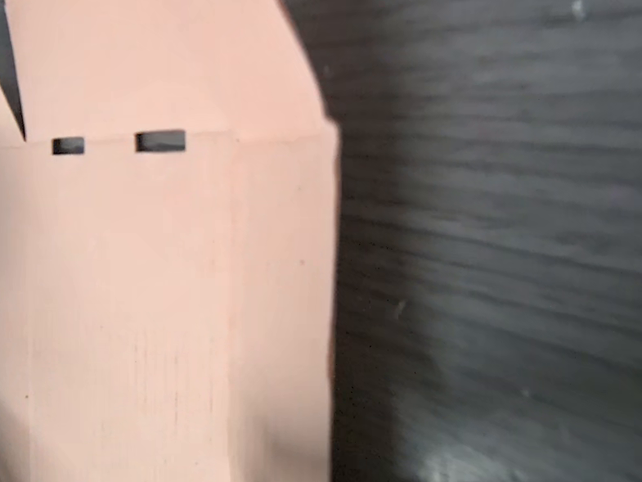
### So how far away from us is the paper box @ [119, 290] in this picture?
1: 0.131m
2: 0.532m
3: 1.072m
4: 0.264m
1

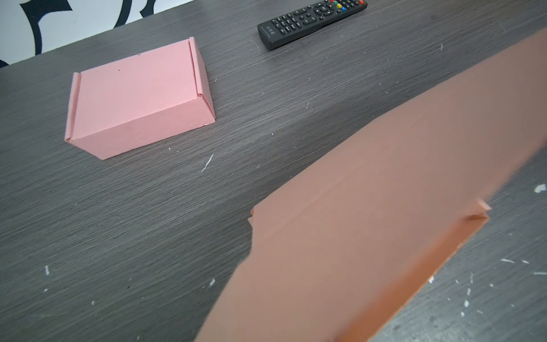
### So how far away from us is the closed pink box @ [139, 97] in this picture?
1: 0.059m
2: 0.114m
3: 0.031m
4: 0.221m
4

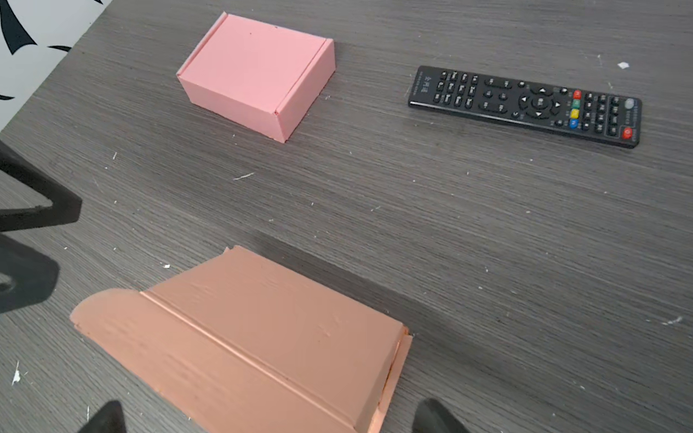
### So how far away from us is the spot at [490, 123] in this picture?
1: 0.369m
2: 0.261m
1

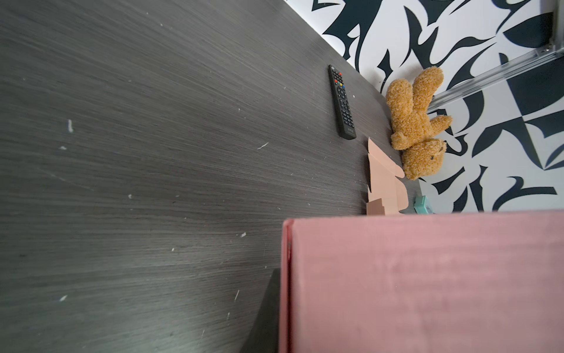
### So how far away from us is the spot at [516, 129] in this picture?
1: 0.604m
2: 1.111m
1

